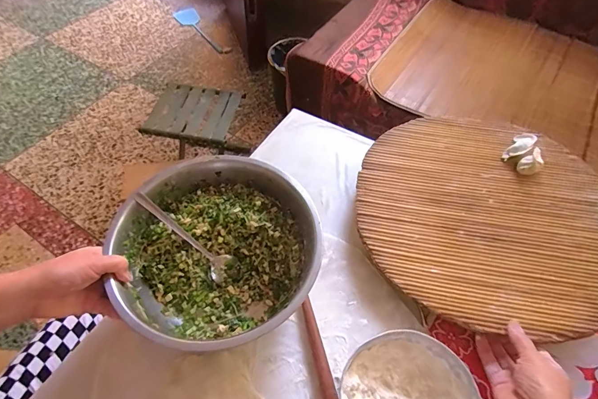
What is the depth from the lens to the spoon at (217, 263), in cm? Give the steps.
Opposite edges: (137, 192), (225, 282)
True span across the line of sight ≈ 17.9 cm
Apparent span = √((225 − 137)² + (282 − 192)²) = 126 px
Focal length ≈ 340 px
Distance = focal length × true span / apparent span = 340 × 17.9 / 126 = 48.3 cm
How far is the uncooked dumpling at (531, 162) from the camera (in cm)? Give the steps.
Opposite edges: (516, 171), (541, 151)
True span across the line of sight ≈ 5.3 cm
Apparent span = √((541 − 516)² + (171 − 151)²) = 32 px
Distance = focal length × true span / apparent span = 340 × 5.3 / 32 = 56.3 cm
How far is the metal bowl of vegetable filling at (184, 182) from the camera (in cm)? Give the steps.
Opposite edges: (104, 253), (323, 253)
True span across the line of sight ≈ 30.5 cm
Apparent span = 323 − 104 = 219 px
Distance = focal length × true span / apparent span = 340 × 30.5 / 219 = 47.4 cm
